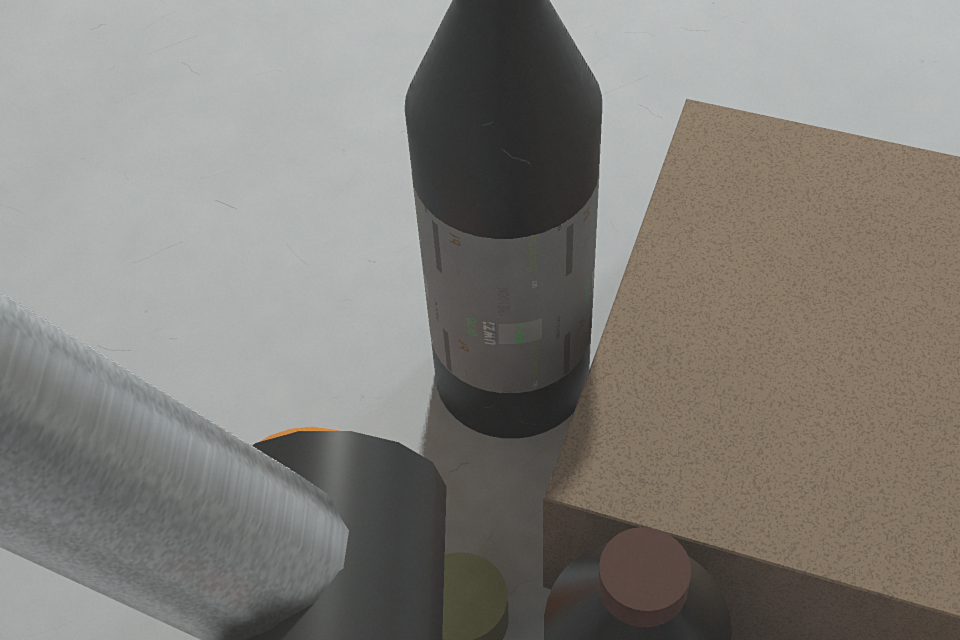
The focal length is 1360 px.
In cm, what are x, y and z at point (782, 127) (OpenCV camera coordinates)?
(14.5, -9.2, 64.9)

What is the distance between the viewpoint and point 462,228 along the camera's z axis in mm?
528

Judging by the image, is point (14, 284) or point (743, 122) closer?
point (743, 122)

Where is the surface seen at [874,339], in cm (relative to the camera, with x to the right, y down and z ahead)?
(16.7, 0.8, 57.5)

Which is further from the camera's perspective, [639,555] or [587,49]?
[587,49]

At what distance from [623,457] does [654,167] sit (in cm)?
24.8

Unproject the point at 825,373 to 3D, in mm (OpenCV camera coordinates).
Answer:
(144, 22, 565)

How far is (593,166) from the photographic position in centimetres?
52.6

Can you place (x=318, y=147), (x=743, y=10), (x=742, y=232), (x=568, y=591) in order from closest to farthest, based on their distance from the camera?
(x=568, y=591)
(x=742, y=232)
(x=318, y=147)
(x=743, y=10)

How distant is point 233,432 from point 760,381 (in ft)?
0.836

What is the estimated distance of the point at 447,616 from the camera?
0.571m

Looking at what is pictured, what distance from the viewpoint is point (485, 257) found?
0.538m

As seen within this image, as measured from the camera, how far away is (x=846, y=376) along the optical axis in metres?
0.564

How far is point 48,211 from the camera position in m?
0.744

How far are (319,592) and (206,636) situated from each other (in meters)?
0.032

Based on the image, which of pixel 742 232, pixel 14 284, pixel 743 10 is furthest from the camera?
pixel 743 10

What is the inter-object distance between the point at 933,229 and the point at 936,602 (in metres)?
0.182

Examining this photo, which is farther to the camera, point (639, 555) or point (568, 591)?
point (568, 591)

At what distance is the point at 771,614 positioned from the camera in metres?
0.549

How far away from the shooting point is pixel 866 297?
588 mm

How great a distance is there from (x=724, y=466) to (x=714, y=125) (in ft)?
0.616

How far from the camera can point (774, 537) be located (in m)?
0.522

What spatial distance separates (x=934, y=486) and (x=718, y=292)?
12.3 cm
